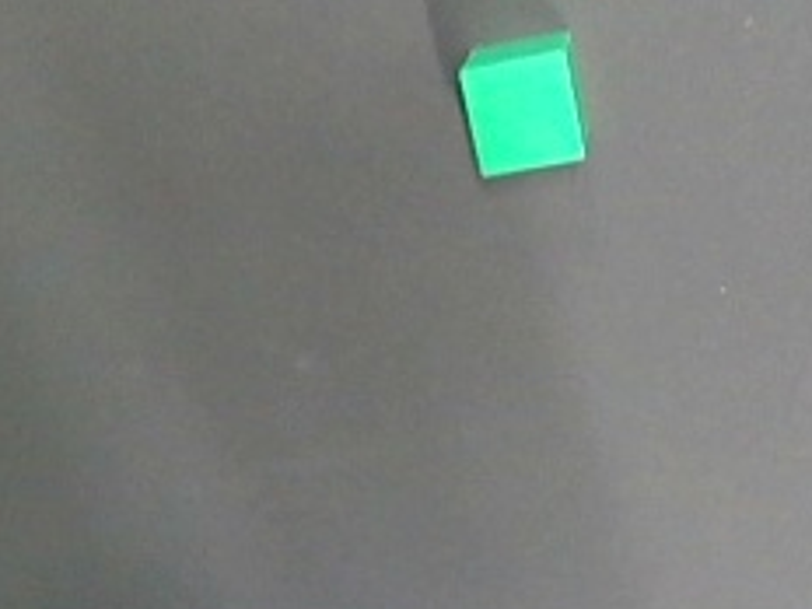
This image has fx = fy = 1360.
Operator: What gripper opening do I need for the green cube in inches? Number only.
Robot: 1.5
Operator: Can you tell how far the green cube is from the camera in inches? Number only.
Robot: 17.6
